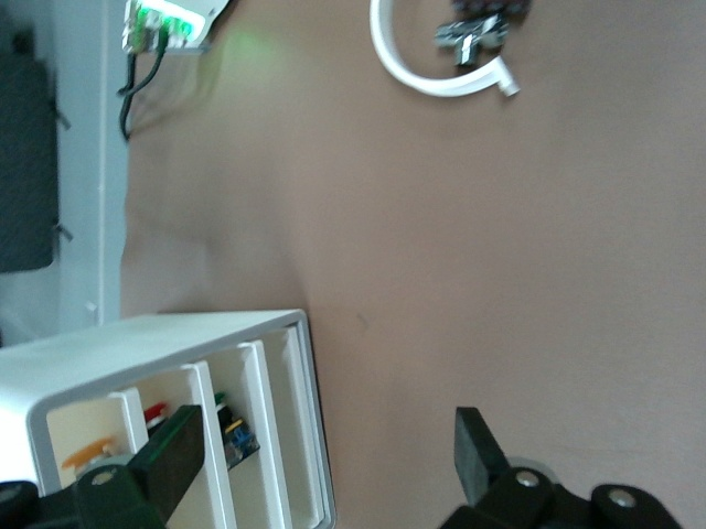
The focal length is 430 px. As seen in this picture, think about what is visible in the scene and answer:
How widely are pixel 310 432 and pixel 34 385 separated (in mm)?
295

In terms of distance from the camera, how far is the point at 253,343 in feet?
1.454

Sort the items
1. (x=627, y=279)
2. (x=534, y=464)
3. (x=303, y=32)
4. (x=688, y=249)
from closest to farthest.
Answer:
(x=688, y=249) → (x=627, y=279) → (x=534, y=464) → (x=303, y=32)

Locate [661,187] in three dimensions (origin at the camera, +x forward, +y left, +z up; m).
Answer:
(0.313, -0.225, 0.060)

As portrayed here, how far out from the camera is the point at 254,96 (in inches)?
20.97

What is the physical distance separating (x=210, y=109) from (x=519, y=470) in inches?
23.40

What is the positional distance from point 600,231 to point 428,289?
160mm

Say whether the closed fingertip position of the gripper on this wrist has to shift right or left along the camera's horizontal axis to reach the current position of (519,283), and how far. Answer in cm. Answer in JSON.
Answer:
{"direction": "right", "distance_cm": 15.4}

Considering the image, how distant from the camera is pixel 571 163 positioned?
0.344m

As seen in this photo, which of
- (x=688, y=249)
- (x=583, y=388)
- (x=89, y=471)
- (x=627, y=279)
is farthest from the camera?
(x=583, y=388)

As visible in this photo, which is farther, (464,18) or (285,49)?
(285,49)

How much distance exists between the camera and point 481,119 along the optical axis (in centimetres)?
38.0

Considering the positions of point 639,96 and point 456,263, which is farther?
point 456,263

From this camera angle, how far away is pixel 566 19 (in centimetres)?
33.4

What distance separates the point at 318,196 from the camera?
49.3cm

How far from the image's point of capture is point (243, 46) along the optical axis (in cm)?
53.2

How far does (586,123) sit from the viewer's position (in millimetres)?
335

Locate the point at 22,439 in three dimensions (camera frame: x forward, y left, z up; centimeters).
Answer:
(28.4, 22.4, -11.4)

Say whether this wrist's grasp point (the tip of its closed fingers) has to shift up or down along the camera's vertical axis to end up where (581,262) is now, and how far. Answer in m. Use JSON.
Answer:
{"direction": "up", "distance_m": 0.067}

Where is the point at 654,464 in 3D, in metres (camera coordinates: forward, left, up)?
(0.336, -0.236, -0.155)

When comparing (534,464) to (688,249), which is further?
(534,464)

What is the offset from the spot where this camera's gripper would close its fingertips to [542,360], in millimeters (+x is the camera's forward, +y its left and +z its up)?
(211, -174, -19)

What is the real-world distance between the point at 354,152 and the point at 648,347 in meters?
0.322

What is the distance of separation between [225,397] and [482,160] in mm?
373

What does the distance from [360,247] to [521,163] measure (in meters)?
0.185

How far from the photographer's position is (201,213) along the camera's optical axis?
2.031 ft

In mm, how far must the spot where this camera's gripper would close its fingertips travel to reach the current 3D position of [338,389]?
356
